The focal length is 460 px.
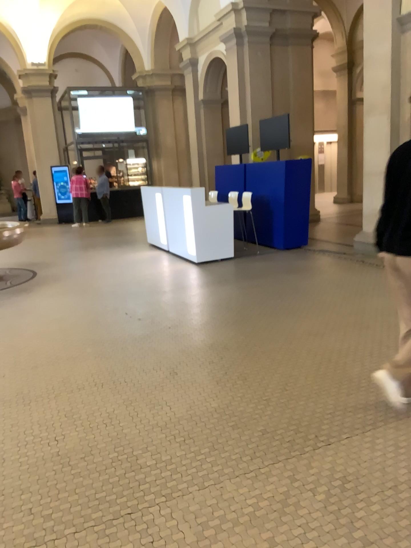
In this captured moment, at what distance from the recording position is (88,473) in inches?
89.1

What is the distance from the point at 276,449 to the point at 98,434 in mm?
990

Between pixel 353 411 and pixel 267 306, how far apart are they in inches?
84.0

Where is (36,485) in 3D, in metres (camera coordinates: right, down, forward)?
(-0.81, 1.02, 2.20)

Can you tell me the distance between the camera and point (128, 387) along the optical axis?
10.3 ft

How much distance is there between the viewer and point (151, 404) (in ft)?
9.46

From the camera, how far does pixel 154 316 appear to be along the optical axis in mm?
4633

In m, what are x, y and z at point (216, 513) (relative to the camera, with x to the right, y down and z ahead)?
(0.04, 1.02, 1.94)

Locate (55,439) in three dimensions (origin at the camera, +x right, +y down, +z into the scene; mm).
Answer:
(-843, 931, 2576)

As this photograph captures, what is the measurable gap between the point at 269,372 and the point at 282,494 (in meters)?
1.23

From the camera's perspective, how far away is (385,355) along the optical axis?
133 inches

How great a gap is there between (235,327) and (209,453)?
74.5 inches

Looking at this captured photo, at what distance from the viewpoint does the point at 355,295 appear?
15.8 feet

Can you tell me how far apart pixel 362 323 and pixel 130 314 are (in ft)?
7.39

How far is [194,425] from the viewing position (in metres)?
2.61

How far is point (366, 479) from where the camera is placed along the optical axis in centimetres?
209

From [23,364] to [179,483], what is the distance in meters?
2.04

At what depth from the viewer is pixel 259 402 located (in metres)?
2.83
